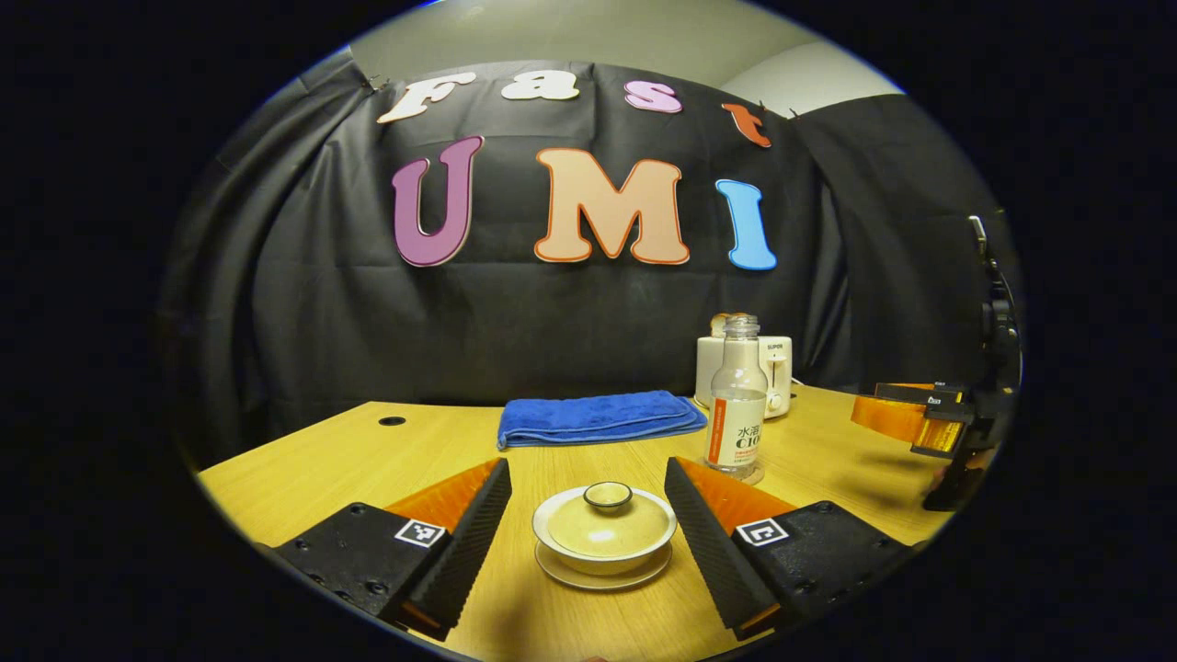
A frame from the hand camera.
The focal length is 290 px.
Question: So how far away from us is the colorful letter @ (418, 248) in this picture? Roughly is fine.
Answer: About 0.52 m.

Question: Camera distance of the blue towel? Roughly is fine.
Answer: Looks like 0.46 m.

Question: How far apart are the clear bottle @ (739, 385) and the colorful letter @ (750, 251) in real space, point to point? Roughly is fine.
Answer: 0.54 m or so.

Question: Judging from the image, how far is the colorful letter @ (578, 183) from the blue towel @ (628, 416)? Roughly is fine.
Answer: Around 0.53 m.

